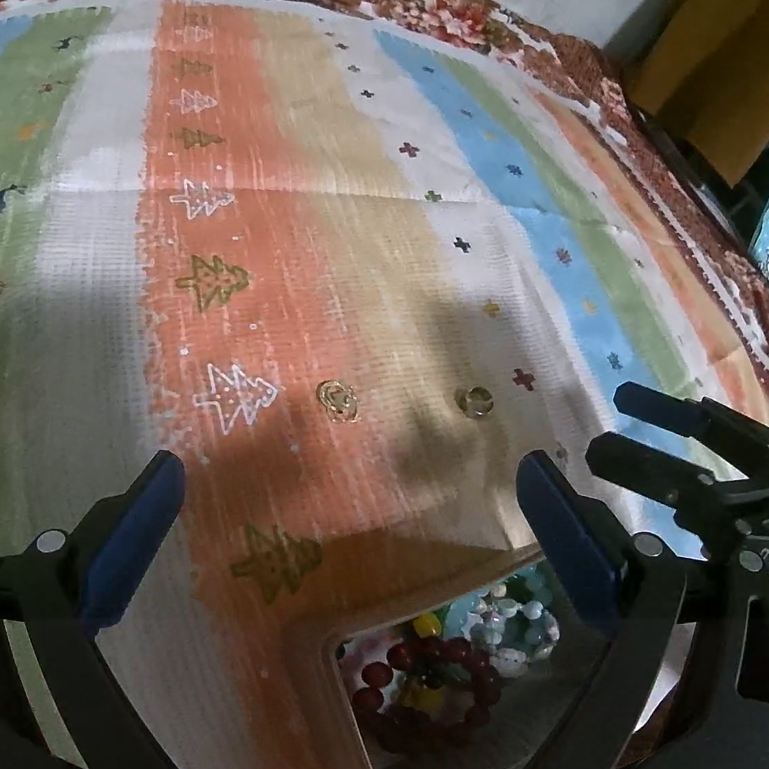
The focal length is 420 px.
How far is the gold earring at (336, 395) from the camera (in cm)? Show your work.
Actual size ≈ 2.4 cm
Opposite edges: (329, 380), (350, 422)
Size in pixels = √((350 − 329)² + (422 − 380)²) = 47 px
Depth = focal length × actual size / size in pixels = 420 × 2.4 / 47 = 21.4 cm
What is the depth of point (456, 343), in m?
0.268
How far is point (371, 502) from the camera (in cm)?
19.5
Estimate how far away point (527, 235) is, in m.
0.364
